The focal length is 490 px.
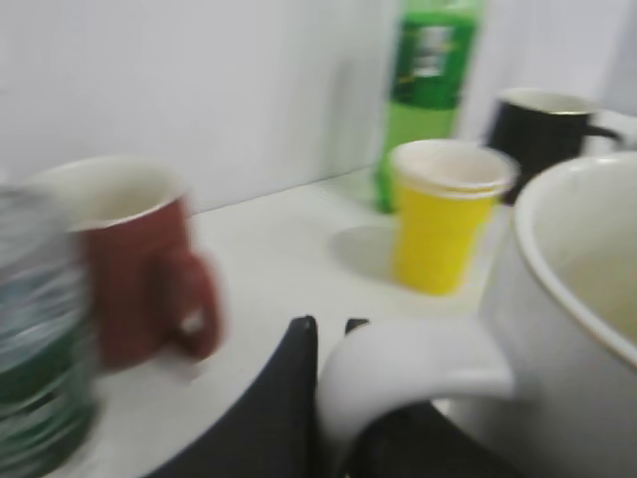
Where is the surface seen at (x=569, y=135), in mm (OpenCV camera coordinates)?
(210, -72, 414)

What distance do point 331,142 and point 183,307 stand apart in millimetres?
260

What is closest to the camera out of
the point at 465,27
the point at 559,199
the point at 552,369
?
the point at 552,369

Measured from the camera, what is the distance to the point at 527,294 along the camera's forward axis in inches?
2.95

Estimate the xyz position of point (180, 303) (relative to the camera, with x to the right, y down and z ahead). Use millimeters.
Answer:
(-66, 39, 235)

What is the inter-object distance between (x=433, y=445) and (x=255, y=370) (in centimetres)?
20.0

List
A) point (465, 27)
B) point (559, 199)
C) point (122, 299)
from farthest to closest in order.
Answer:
point (465, 27) > point (122, 299) > point (559, 199)

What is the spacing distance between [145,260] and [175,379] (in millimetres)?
65

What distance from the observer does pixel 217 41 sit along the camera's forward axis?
0.351 metres

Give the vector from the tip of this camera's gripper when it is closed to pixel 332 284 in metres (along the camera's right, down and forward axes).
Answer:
(0.007, 0.009, 0.202)

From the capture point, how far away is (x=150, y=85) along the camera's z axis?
335 millimetres

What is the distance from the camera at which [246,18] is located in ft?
1.172

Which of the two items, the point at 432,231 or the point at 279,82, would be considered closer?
the point at 432,231

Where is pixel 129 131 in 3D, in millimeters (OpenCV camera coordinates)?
(-130, -62, 339)

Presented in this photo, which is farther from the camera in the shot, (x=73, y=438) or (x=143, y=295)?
(x=143, y=295)

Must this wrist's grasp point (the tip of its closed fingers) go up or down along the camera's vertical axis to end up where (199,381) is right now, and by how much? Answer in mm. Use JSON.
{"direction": "down", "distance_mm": 49}

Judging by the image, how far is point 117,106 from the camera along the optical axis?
12.89 inches

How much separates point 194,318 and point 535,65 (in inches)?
22.15

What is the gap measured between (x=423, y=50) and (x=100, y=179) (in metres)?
0.232

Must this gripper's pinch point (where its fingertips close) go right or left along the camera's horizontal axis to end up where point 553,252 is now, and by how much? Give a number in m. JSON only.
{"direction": "right", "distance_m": 0.048}

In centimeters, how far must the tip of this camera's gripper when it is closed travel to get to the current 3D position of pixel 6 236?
10.5

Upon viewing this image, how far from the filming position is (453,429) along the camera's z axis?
7.4 cm

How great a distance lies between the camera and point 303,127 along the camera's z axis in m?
0.429

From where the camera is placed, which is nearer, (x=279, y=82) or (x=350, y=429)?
(x=350, y=429)

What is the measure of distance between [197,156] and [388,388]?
0.329 meters

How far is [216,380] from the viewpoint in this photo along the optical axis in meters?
0.249

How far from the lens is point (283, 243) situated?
0.364 meters
